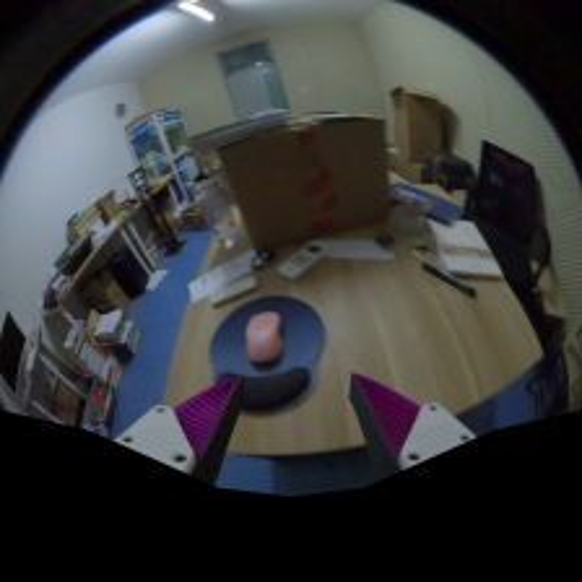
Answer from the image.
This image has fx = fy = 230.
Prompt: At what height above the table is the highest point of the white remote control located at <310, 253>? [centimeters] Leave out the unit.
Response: 1.8

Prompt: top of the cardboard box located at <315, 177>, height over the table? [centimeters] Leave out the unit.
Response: 30.5

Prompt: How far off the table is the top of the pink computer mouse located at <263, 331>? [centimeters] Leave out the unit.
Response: 4.0

